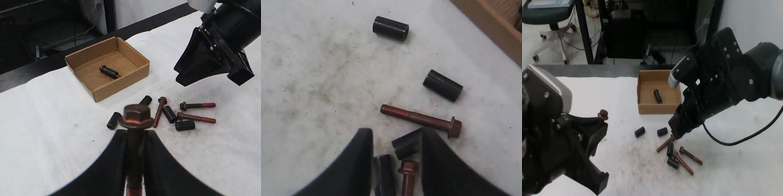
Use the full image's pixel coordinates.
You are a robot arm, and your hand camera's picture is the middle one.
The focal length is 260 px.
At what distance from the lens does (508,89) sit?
0.798 feet

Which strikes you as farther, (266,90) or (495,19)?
(266,90)

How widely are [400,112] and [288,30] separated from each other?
0.148 meters

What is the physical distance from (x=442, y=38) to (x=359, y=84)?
95 mm

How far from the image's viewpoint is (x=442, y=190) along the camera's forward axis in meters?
0.081

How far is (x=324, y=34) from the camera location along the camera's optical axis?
0.889ft

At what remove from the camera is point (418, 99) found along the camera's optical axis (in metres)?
0.249

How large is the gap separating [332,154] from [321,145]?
0.014 meters

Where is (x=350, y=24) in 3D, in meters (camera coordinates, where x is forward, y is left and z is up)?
(0.271, 0.043, 0.077)

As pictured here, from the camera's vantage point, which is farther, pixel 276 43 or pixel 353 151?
pixel 276 43

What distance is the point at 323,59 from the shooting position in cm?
26.6

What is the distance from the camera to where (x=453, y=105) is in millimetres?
245

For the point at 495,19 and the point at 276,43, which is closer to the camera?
the point at 495,19

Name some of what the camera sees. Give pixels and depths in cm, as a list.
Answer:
- long bolt (420,118): 23.6 cm
- loose bolt (408,182): 22.5 cm
- tilted sleeve (409,142): 22.8 cm

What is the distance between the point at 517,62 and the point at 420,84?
0.305ft

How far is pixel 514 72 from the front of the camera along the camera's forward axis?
0.246m

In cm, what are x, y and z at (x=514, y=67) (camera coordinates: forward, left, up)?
(24.7, -11.7, 2.8)

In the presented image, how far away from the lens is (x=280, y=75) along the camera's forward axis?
26.6cm
